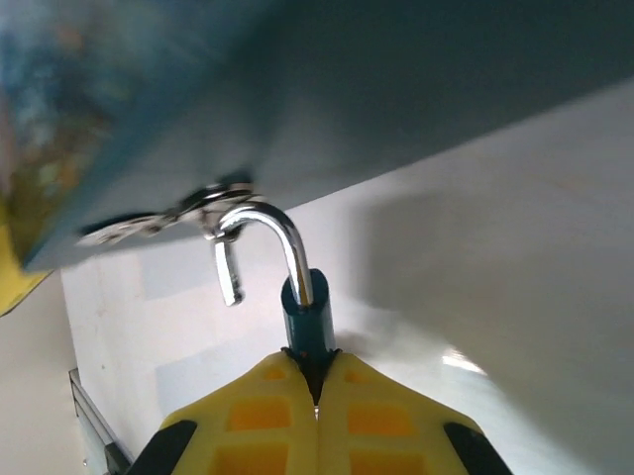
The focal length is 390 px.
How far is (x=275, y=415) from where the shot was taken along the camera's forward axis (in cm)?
7.1

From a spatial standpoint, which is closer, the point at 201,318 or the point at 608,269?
the point at 608,269

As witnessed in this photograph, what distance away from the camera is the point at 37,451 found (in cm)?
57.7

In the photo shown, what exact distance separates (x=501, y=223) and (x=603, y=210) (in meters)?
0.018

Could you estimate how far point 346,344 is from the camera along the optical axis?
0.412ft

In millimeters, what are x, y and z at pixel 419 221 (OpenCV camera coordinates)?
(26, -4, 98)

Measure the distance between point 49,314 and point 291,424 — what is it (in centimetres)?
64.4

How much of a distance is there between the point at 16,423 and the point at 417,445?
0.709 metres

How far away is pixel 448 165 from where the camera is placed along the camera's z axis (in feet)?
0.296

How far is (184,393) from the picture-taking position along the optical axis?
0.244 meters

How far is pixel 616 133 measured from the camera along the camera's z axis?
67 mm

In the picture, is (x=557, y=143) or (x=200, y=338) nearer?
(x=557, y=143)

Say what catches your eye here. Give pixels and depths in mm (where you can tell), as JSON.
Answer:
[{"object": "silvery metal hasp", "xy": [168, 213]}, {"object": "padlock", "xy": [307, 322], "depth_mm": 85}]

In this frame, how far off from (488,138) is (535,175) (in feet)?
0.041

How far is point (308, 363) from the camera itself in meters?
0.085

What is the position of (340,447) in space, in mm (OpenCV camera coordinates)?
(4, 31, 57)

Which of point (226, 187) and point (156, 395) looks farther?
point (156, 395)

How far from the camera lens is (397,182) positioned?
3.99 inches
